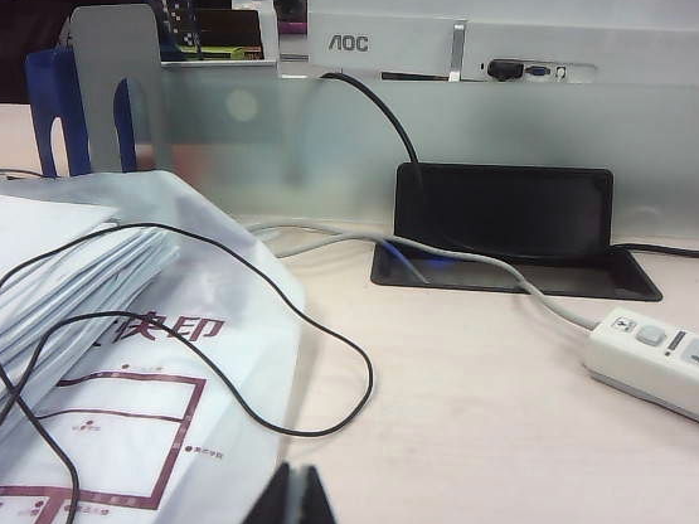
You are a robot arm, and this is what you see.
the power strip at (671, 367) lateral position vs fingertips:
right: 21.3 centimetres
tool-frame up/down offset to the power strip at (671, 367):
down: 16.9 centimetres
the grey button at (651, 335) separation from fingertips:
37.5 centimetres
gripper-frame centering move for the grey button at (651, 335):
right: 21.5 centimetres and down: 16.9 centimetres
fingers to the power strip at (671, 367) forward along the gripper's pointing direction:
22.4 centimetres
